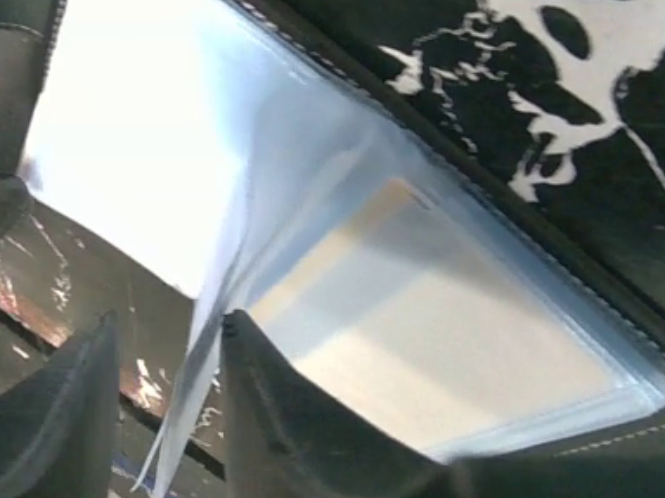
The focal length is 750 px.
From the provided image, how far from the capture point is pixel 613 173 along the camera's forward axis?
133mm

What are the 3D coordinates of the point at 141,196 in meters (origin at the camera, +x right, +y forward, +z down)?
(-0.052, 0.197, -0.014)

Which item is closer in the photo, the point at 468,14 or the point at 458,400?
the point at 468,14

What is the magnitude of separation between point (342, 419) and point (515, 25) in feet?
0.23

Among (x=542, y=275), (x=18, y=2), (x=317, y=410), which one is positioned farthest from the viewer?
(x=18, y=2)

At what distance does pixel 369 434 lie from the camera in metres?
0.09

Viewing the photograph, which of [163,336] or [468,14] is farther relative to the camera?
[163,336]

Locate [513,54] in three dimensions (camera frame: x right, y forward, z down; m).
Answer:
(0.028, 0.127, -0.031)

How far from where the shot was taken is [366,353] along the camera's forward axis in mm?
197

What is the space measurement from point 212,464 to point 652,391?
8.75 inches

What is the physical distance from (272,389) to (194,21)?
86 mm

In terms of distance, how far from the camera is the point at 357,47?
5.52 inches

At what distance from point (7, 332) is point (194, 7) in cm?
28.4

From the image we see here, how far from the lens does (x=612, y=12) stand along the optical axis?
11.5cm

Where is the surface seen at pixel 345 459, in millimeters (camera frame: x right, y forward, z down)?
(1, 78, 21)

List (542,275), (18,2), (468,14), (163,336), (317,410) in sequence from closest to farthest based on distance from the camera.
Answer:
(317,410), (468,14), (542,275), (18,2), (163,336)

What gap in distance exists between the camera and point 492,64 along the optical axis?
13.0 cm

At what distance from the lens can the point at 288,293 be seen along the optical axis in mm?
193

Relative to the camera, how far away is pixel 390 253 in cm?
16.8

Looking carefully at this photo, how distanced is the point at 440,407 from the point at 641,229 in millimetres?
77

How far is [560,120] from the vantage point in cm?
13.1

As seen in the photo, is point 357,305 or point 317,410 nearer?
point 317,410

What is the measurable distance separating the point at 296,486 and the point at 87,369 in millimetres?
49
